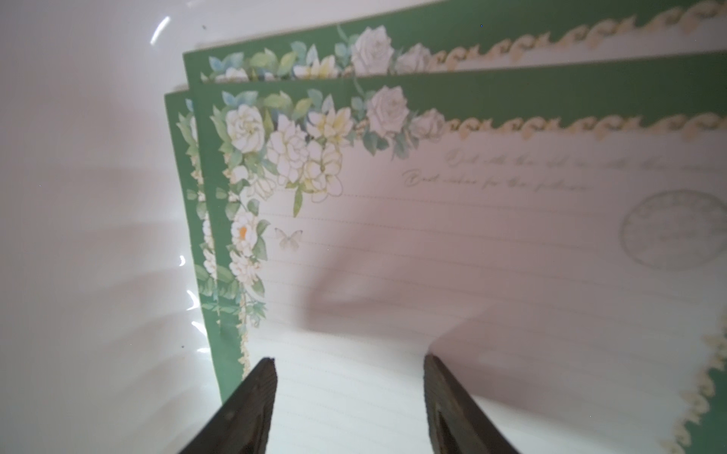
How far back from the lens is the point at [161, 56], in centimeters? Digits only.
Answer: 9.2
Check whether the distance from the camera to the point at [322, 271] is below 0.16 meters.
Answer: yes
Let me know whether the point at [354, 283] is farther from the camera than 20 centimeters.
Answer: no
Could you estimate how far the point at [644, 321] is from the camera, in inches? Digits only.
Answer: 2.9
